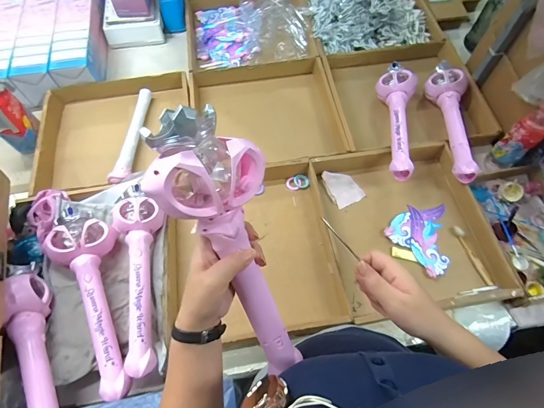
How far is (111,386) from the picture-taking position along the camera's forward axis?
1.690ft

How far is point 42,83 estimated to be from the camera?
844 mm

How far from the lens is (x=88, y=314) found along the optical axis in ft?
1.848

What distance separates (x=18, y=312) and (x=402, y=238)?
76.4 centimetres

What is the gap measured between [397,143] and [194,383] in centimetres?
64.5

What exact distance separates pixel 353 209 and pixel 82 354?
623mm

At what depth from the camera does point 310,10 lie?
983 mm

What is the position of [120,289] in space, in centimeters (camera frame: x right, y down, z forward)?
(-30.6, 17.2, 64.1)

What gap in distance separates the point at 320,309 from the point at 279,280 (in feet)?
0.343

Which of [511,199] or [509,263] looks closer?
[509,263]

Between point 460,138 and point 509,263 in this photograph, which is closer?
point 509,263

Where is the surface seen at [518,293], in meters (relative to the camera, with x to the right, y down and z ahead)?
(0.484, 0.176, 0.623)

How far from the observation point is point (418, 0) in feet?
3.262

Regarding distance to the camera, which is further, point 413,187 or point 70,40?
point 70,40

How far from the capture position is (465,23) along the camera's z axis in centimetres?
101.5

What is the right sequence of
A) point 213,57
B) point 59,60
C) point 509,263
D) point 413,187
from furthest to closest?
1. point 213,57
2. point 59,60
3. point 413,187
4. point 509,263

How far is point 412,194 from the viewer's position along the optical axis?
75.8cm

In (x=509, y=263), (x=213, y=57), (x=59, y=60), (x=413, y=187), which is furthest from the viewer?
(x=213, y=57)

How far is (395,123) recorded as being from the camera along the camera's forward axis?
2.558 ft

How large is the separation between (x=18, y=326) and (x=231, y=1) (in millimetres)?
1051

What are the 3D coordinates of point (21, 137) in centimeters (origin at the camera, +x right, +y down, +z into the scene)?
(-62.2, -16.5, 78.9)

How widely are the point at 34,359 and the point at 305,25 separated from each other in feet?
3.362

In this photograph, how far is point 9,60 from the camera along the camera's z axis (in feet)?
2.756
